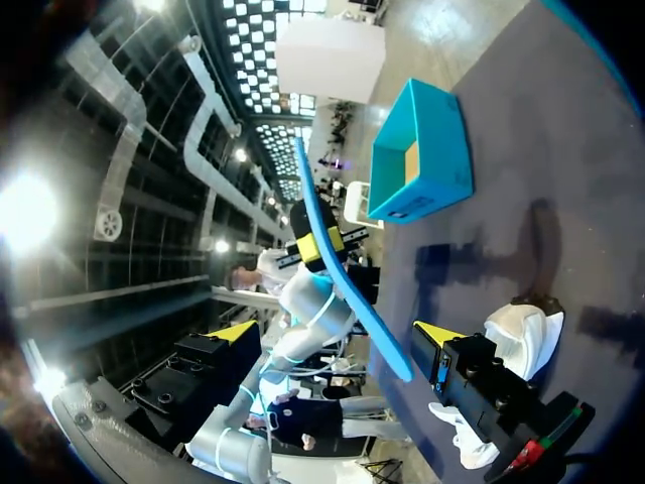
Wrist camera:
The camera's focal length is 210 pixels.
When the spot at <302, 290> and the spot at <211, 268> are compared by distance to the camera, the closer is the spot at <302, 290>.
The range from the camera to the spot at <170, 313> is four hundred six centimetres.
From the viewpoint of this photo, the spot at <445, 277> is forty-five centimetres away.
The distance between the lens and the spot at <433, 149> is thirty-six centimetres.
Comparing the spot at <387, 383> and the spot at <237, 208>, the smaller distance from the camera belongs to the spot at <387, 383>.
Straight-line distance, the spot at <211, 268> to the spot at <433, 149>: seven hundred thirty centimetres.
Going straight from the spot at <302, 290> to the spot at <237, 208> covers seven hundred eighty-three centimetres.
